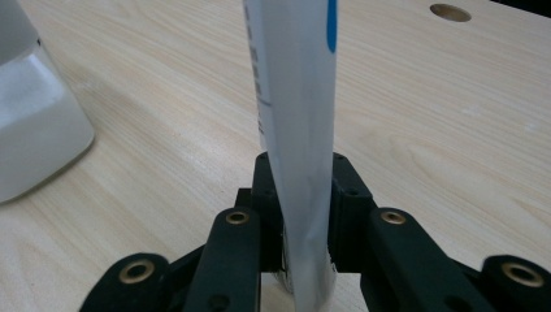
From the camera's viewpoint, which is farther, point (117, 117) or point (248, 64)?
point (248, 64)

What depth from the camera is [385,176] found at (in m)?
0.179

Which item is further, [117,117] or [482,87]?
[482,87]

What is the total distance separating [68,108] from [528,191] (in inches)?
11.06

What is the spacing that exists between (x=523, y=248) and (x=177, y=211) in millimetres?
192

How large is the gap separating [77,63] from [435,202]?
0.285m

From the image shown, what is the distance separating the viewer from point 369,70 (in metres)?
0.251

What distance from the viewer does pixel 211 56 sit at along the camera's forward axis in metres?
0.248

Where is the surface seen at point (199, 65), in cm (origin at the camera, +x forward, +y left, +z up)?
(23.8, 6.4, 7.6)

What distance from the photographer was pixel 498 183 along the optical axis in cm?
18.1

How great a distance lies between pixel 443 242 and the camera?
6.07 inches

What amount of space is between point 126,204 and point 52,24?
0.741 ft

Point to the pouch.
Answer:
[299, 98]

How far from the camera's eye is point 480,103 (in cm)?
23.4

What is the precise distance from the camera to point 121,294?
5.1 centimetres

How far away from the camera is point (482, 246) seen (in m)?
0.155

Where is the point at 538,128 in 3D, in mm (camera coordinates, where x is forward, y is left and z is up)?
(218, -205, 21)

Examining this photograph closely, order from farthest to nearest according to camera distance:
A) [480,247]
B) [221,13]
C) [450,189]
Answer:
[221,13] > [450,189] > [480,247]
